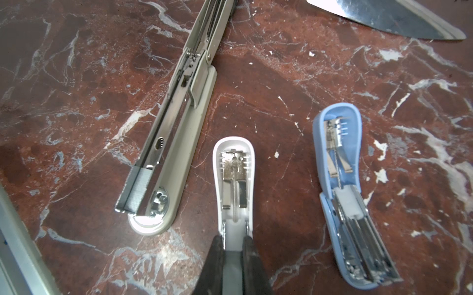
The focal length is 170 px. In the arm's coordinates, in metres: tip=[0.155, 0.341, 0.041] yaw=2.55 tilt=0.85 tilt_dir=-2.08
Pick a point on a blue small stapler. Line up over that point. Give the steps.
Blue small stapler: pixel (365, 263)
Where the gripper would land: (230, 240)
Gap right in the image ≈ 0.080 m
Gap up in the image ≈ -0.011 m
Image right, in the arm's axes = (cos(yaw), sin(yaw)) = (cos(2.55), sin(2.55)) = (-0.830, 0.558)
Image up, in the arm's axes = (-sin(yaw), cos(yaw)) = (-0.558, -0.830)
Move = gap right × image right + gap up × image up = 0.080 × (-0.830, 0.558) + (-0.011) × (-0.558, -0.830) = (-0.060, 0.054) m
Target = tip + move = (0.155, 0.341) + (-0.060, 0.054) = (0.095, 0.395) m
Length of the move = √((-0.060)² + 0.054²) = 0.081 m
Lined up already (within 0.02 m)? 0.081 ≥ 0.02, so no
